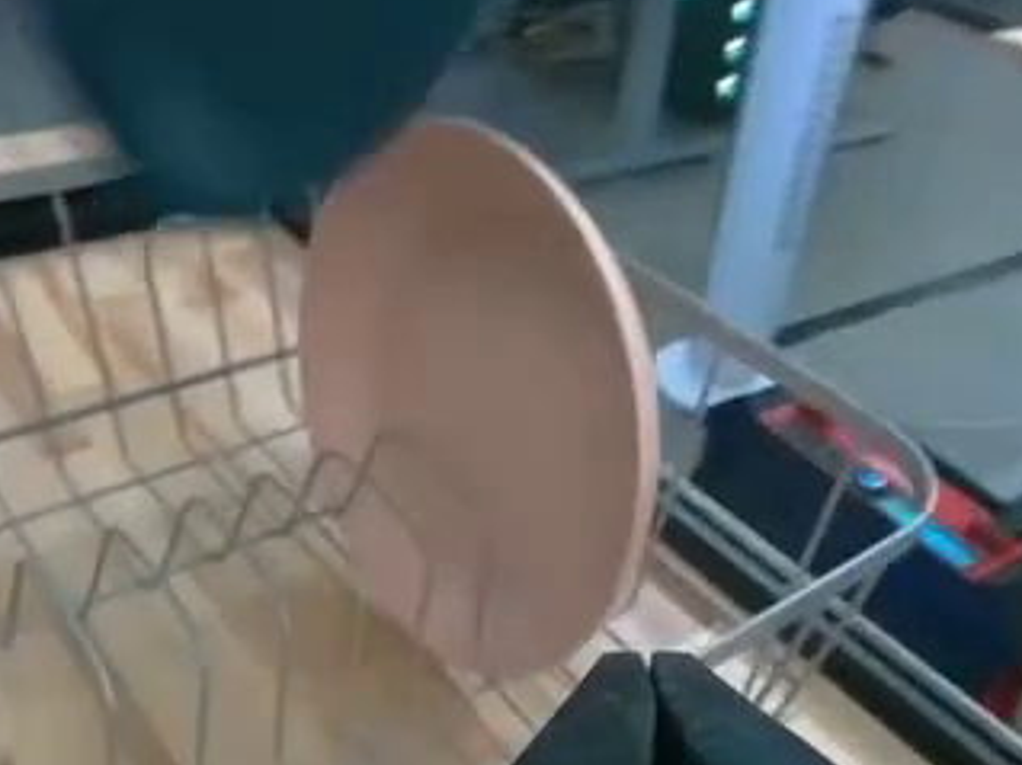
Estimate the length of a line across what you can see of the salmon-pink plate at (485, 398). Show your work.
True size ≈ 18.9 cm
Edges: (449, 120), (511, 680)
Apparent size = sqrt((511 - 449)^2 + (680 - 120)^2) = 563 px
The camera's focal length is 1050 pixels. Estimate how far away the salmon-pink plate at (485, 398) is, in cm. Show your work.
Depth = focal length * true size / apparent size = 1050 * 18.9 / 563 = 35.2 cm
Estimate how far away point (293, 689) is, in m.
0.391
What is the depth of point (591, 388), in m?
0.313
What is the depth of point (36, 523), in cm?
44.2
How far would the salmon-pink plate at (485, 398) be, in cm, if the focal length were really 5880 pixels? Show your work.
Depth = focal length * true size / apparent size = 5880 * 18.9 / 563 = 197.4 cm
